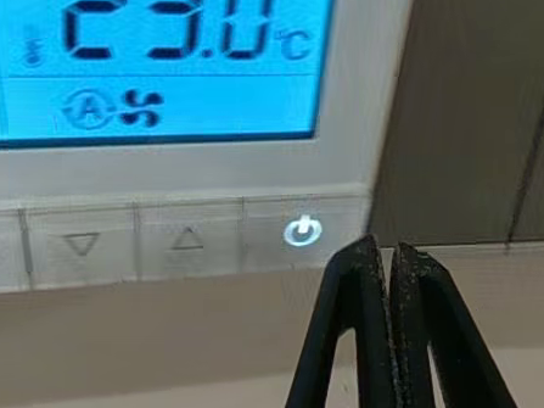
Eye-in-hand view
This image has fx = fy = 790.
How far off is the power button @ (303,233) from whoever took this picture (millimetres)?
It's about 135 millimetres away.
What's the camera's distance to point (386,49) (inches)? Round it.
Maybe 5 inches.
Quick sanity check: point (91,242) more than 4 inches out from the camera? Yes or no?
yes
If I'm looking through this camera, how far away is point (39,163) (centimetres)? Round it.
I'd estimate 12 centimetres.
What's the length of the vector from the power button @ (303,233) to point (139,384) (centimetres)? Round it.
6 centimetres
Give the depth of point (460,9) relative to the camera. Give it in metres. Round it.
Roughly 0.12 metres.
